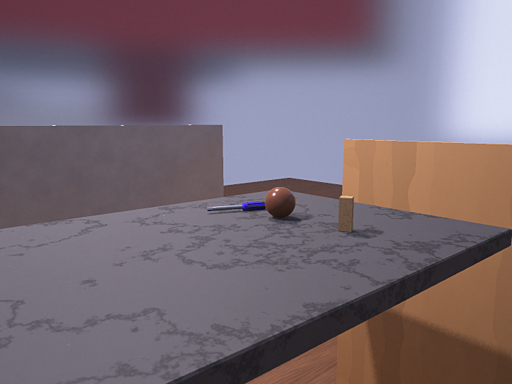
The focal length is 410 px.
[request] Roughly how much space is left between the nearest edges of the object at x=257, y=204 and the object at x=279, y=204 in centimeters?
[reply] 4.5
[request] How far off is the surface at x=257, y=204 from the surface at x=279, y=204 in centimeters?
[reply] 10.0
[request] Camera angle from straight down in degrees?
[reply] 81
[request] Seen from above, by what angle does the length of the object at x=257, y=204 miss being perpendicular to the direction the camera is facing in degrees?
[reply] 19
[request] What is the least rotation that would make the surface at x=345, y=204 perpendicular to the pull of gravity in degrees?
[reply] 90
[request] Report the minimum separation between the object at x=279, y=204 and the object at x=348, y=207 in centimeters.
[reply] 9.8
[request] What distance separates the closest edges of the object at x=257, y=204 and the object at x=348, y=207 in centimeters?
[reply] 19.2
